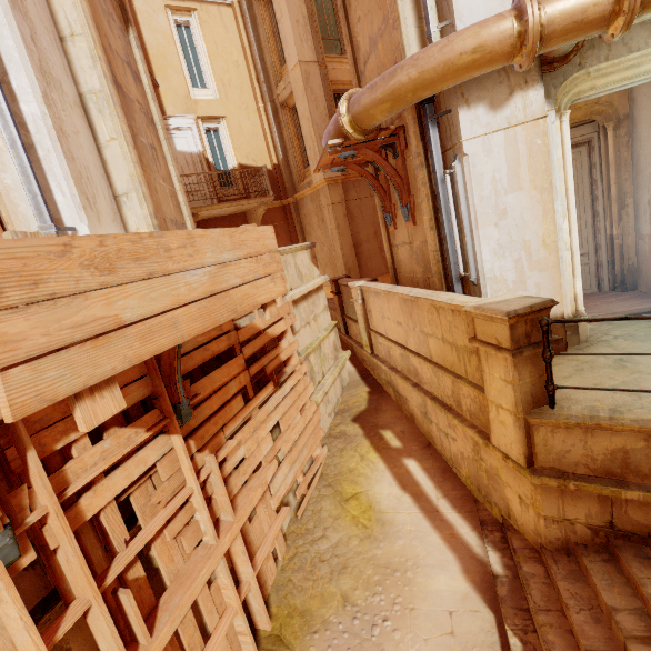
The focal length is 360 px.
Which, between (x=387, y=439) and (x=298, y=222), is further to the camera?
(x=298, y=222)

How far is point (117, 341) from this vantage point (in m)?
1.56

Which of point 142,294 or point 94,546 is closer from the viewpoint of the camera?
point 142,294

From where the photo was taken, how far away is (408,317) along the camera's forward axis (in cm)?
639

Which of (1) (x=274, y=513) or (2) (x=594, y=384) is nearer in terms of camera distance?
(2) (x=594, y=384)

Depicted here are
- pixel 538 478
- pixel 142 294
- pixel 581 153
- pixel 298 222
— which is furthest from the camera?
pixel 298 222

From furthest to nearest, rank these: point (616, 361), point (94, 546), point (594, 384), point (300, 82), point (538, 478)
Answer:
point (300, 82) > point (616, 361) > point (594, 384) > point (538, 478) > point (94, 546)

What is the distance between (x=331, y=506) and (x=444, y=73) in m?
6.44

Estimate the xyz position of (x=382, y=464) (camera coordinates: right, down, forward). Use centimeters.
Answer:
(106, 259, 662)

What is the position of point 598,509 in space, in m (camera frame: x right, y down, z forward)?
(2.85, 1.92, 3.77)

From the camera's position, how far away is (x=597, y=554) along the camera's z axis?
3.81m

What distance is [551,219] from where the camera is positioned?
4757mm

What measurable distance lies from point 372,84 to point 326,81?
10070 mm

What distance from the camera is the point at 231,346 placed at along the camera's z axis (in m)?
4.71

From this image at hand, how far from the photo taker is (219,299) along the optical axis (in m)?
2.30

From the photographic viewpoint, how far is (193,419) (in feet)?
12.4

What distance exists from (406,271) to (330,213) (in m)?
7.10

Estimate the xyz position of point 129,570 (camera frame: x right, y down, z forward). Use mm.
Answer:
(-1696, 2116, 3049)

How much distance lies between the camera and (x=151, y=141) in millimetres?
6303

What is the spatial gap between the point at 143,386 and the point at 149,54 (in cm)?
1493

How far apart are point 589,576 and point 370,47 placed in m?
8.11

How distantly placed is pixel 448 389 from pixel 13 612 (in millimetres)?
5186

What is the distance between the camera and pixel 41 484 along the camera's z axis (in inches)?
92.2
